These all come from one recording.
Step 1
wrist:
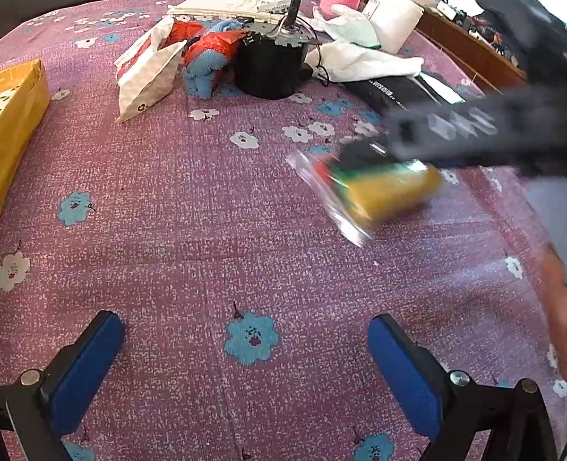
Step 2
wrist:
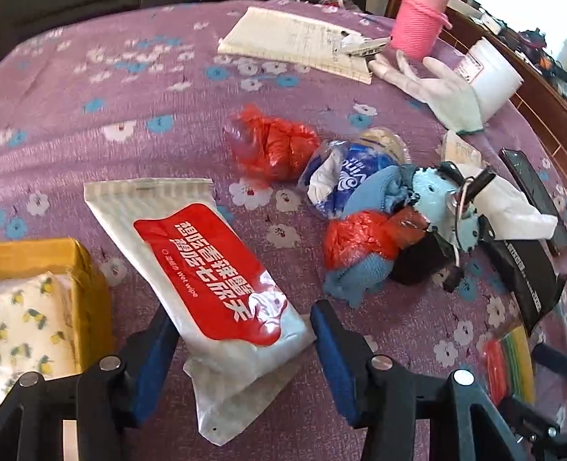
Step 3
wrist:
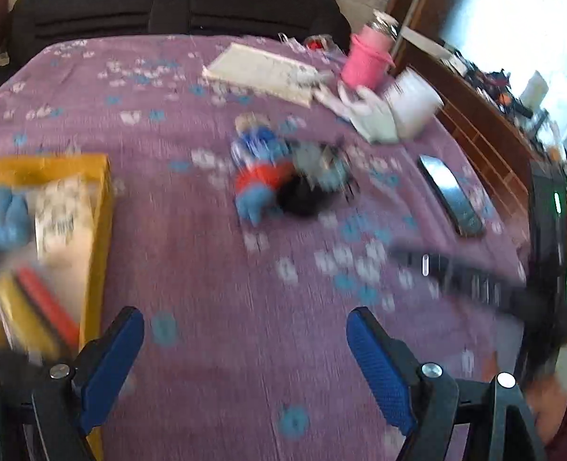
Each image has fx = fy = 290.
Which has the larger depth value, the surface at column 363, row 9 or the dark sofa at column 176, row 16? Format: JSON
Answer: {"result": "surface at column 363, row 9"}
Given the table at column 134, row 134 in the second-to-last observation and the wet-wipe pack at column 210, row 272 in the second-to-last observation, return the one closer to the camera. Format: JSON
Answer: {"result": "wet-wipe pack"}
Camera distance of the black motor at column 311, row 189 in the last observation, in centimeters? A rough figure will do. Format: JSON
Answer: {"result_cm": 27}
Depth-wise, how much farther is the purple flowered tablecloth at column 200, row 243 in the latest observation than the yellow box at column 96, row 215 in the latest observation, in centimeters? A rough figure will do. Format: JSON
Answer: {"result_cm": 6}
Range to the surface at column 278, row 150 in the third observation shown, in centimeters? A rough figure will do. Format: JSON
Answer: {"result_cm": 27}
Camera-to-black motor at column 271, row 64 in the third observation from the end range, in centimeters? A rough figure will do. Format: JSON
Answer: {"result_cm": 20}
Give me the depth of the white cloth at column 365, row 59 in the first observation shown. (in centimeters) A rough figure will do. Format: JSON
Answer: {"result_cm": 24}
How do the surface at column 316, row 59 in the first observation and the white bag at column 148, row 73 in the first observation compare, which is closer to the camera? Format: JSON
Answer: {"result": "white bag at column 148, row 73 in the first observation"}
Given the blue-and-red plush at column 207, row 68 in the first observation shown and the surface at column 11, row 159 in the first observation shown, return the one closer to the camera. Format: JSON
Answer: {"result": "surface at column 11, row 159 in the first observation shown"}
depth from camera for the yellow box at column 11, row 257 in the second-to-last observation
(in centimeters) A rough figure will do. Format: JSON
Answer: {"result_cm": 10}
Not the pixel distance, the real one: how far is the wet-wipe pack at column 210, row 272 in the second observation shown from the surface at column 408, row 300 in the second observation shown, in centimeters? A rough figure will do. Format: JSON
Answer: {"result_cm": 14}
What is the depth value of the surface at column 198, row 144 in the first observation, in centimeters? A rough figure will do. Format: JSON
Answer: {"result_cm": 18}
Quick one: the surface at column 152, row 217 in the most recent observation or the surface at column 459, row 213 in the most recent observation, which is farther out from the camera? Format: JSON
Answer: {"result": "surface at column 459, row 213 in the most recent observation"}
